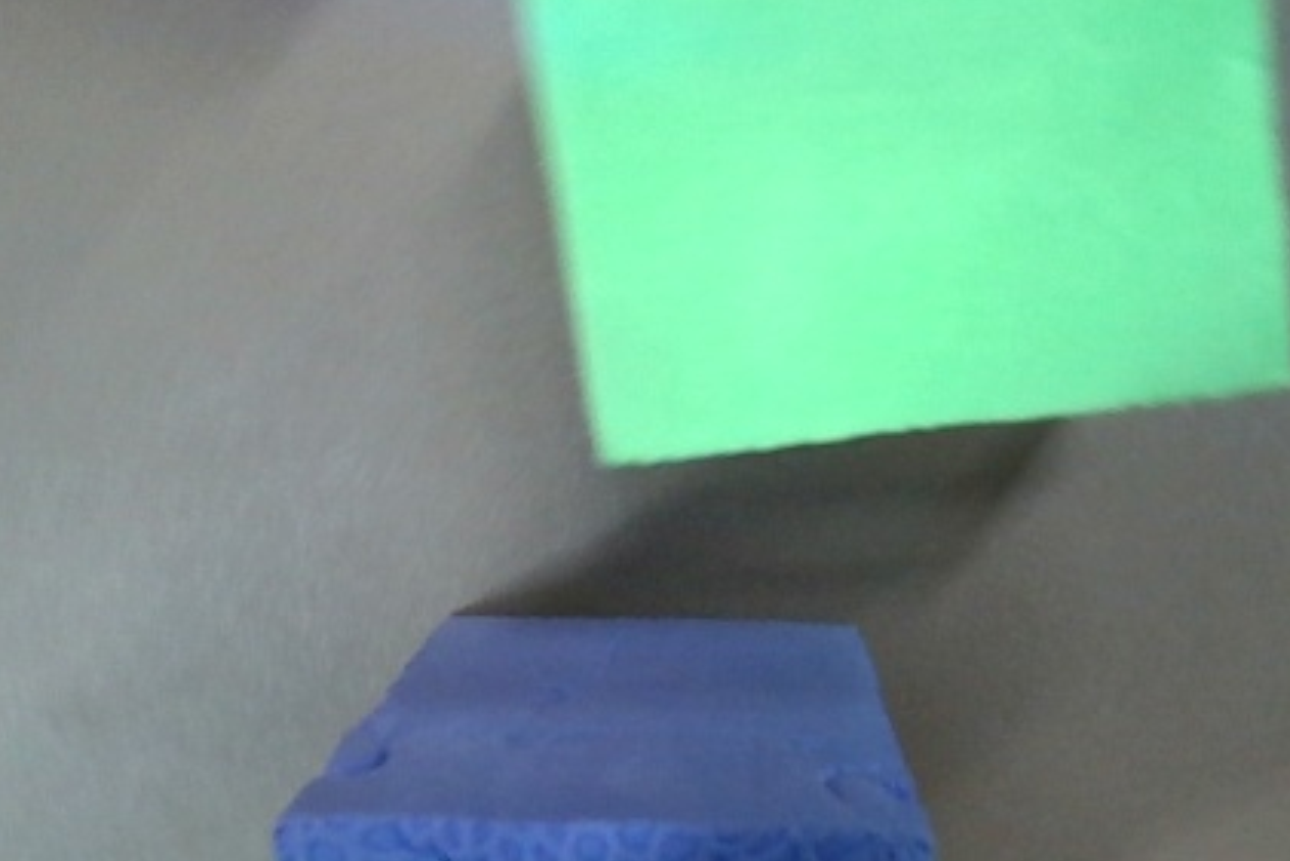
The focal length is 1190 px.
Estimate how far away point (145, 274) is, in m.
0.160
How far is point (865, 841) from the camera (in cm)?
10.1
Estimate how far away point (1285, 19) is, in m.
0.150
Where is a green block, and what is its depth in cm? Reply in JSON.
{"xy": [905, 102], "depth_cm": 9.6}
